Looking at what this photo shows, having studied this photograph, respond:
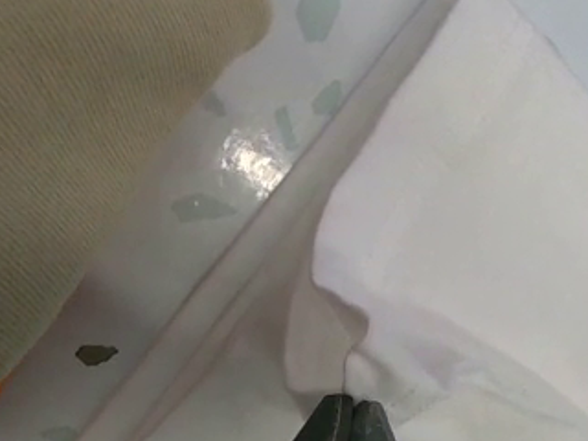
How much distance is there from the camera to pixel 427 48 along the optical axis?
0.600 ft

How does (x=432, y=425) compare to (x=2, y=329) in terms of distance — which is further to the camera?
(x=432, y=425)

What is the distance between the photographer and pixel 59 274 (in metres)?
0.10

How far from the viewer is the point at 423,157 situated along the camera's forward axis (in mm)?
183

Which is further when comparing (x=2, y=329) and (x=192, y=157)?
(x=192, y=157)

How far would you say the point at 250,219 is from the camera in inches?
7.02

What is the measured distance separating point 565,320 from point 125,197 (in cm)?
13.8

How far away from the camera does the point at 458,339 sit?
18.7 cm

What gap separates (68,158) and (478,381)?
12.9 centimetres

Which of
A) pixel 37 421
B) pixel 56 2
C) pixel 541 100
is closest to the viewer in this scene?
pixel 56 2

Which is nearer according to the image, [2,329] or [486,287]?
[2,329]

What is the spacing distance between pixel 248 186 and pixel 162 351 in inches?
1.76

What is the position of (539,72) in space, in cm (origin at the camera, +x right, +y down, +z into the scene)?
(6.6, -4.0, 19.0)

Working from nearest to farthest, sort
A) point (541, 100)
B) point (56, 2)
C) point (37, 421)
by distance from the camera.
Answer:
point (56, 2)
point (37, 421)
point (541, 100)

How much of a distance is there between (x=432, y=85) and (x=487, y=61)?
0.02 meters

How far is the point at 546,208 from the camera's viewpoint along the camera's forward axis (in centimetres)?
19.3

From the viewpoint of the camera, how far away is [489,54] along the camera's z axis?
18.5 centimetres

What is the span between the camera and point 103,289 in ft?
0.56

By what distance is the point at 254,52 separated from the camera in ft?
0.58

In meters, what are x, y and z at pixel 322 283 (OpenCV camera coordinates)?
(0.007, 0.016, 0.177)

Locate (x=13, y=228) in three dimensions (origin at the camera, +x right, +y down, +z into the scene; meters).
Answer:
(-0.033, 0.001, 0.090)

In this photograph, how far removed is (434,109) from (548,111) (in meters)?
0.03

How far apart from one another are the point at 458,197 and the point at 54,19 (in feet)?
0.40
